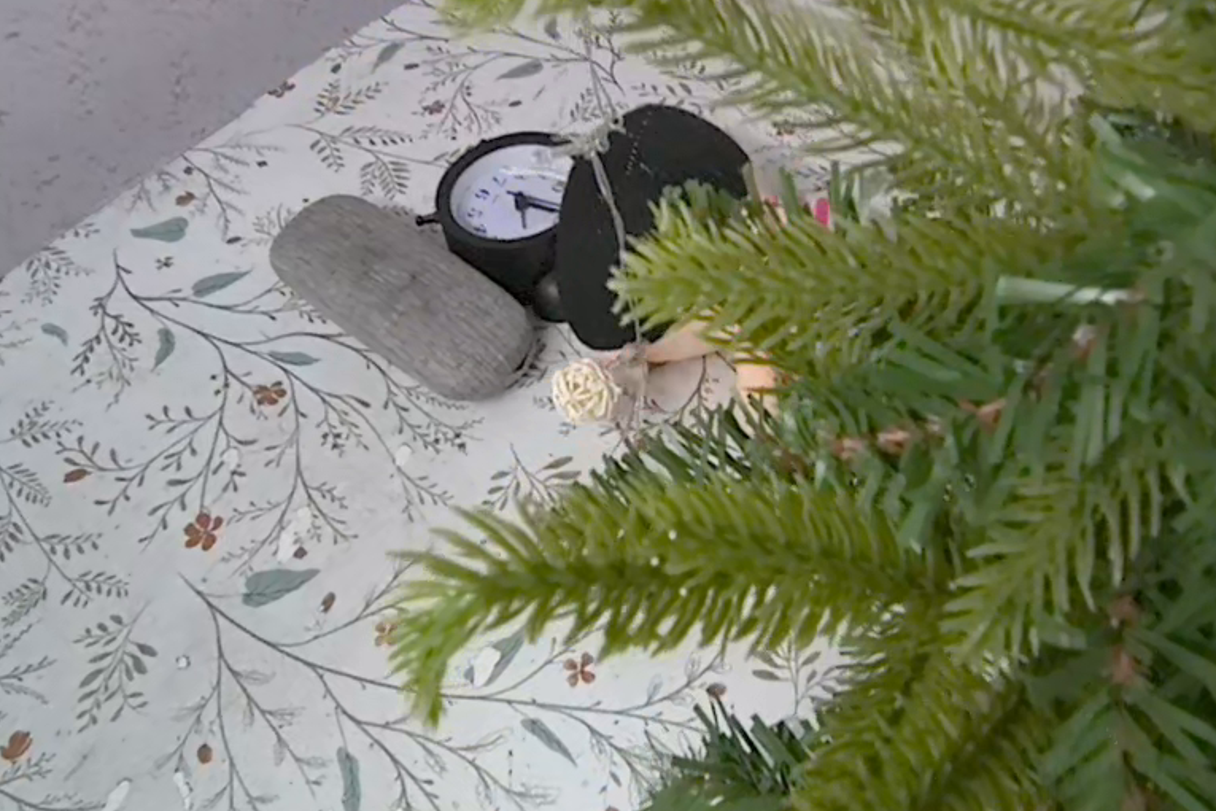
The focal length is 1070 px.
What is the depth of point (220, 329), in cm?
57.3
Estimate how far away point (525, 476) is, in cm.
50.8
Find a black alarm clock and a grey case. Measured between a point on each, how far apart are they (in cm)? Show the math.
Black alarm clock: at (506, 186), depth ≈ 57.5 cm
Grey case: at (358, 259), depth ≈ 54.6 cm
Offset across the image ≈ 8.0 cm
Depth offset = 57.5 - 54.6 = 2.9 cm
Straight-line distance = sqrt(offset across the image^2 + depth offset^2) = sqrt(8.0^2 + 2.9^2) = 8.5 cm
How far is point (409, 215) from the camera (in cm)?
61.8
